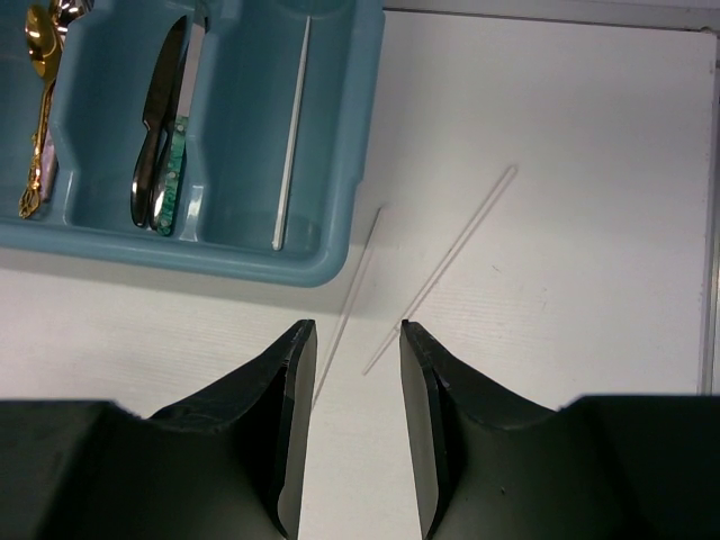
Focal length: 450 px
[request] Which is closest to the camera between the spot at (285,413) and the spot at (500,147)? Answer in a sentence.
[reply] Depth-wise, of the spot at (285,413) and the spot at (500,147), the nearer is the spot at (285,413).
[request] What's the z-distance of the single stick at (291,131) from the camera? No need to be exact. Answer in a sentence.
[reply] In this image, the depth of the single stick at (291,131) is roughly 42 cm.
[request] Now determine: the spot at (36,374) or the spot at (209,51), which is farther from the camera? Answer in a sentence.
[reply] Checking the spot at (36,374) against the spot at (209,51), the farther from the camera turns out to be the spot at (36,374).
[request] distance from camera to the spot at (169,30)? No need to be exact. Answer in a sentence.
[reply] The estimated depth of the spot at (169,30) from the camera is 44 cm.
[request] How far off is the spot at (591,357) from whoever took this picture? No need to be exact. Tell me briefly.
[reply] The spot at (591,357) sits 38 cm from the camera.
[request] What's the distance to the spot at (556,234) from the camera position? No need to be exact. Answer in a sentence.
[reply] In this image, the depth of the spot at (556,234) is roughly 40 cm.
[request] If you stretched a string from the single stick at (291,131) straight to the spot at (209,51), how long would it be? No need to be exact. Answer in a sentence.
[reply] The segment joining the single stick at (291,131) and the spot at (209,51) has a length of 10 cm.
